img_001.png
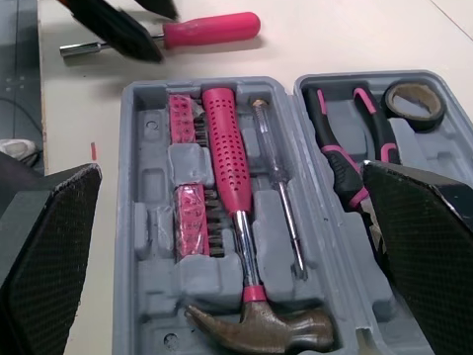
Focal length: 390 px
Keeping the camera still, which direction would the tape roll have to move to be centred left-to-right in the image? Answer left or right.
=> Left.
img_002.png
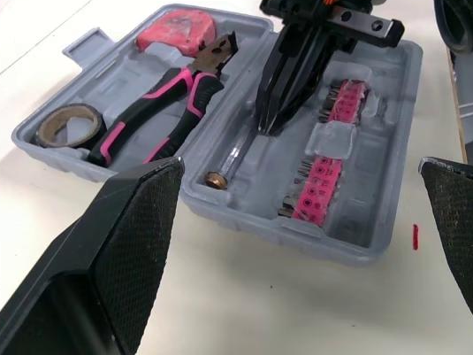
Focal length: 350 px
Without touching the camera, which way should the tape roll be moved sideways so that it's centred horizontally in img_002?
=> Right.
